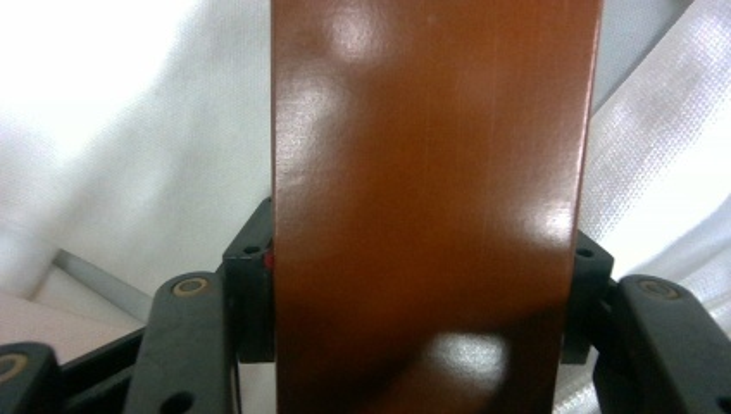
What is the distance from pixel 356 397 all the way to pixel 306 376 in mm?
11

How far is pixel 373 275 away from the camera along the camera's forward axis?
0.228 ft

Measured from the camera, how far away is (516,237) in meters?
0.068

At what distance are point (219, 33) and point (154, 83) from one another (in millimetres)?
26

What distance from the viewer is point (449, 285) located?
0.228 feet

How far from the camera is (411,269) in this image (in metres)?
0.069

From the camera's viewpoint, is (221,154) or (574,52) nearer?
(574,52)

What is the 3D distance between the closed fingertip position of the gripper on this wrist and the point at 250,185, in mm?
53

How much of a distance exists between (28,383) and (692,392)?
88 millimetres

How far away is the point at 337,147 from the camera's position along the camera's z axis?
0.217 ft

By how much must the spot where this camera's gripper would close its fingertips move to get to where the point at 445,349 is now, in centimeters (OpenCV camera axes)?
(0.6, 2.0, -4.2)

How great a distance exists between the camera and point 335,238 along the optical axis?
0.225ft

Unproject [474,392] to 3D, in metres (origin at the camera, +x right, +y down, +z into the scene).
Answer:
(0.021, 0.036, 0.073)

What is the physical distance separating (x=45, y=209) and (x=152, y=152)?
0.041 m

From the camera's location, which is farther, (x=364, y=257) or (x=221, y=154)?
(x=221, y=154)

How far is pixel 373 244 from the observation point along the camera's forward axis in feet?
0.225

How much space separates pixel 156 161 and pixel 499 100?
0.110 metres

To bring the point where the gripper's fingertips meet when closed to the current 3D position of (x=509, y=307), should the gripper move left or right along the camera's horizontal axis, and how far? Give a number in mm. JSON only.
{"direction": "right", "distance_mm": 17}

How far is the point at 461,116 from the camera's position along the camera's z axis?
6.5cm

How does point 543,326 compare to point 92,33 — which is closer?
point 543,326

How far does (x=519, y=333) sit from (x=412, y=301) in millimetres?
21

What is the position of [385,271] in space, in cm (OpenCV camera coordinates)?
(0.4, 1.2, 6.9)

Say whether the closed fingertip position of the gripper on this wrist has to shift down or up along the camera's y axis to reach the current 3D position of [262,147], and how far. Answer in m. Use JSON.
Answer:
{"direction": "up", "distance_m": 0.027}

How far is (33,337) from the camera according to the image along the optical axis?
12.9 cm

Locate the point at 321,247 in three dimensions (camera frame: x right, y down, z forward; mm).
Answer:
(-8, 7, 69)
